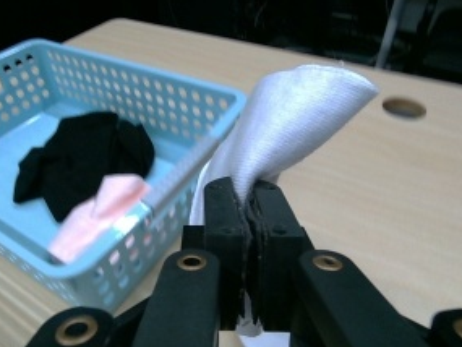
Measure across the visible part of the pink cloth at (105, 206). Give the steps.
True size ~ 9.3 cm
Opposite edges: (54, 257), (136, 176)
Size in the image = sqrt((136 - 54)**2 + (257 - 176)**2) = 115 px
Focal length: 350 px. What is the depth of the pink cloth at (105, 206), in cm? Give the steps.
Distance from the camera = focal length * true size / size in the image = 350 * 9.3 / 115 = 28.3 cm
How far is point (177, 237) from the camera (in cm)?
29.8
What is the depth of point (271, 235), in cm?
7.4
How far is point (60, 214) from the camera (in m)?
0.310
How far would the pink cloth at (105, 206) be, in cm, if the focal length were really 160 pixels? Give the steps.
Distance from the camera = focal length * true size / size in the image = 160 * 9.3 / 115 = 12.9 cm
